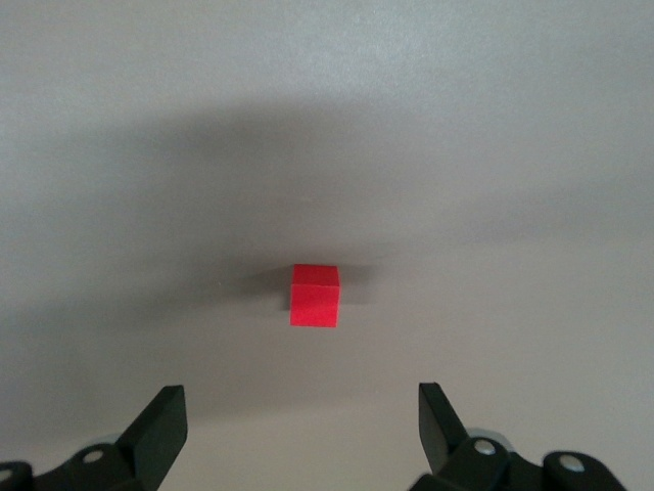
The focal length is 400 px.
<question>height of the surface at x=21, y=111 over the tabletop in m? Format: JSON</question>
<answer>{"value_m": 0.000}</answer>
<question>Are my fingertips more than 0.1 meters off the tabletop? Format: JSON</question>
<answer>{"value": true}</answer>
